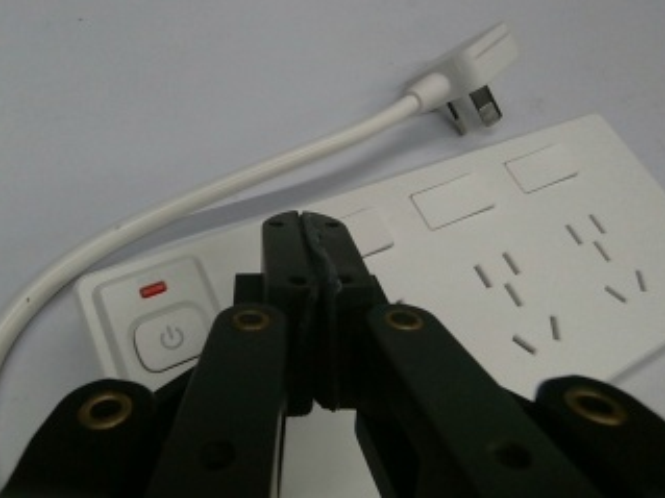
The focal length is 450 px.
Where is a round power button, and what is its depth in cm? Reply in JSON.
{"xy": [169, 338], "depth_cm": 11.4}
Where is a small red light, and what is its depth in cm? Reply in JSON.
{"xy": [153, 288], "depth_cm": 11.9}
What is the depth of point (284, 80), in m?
0.19
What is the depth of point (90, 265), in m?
0.14
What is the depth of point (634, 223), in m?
0.16
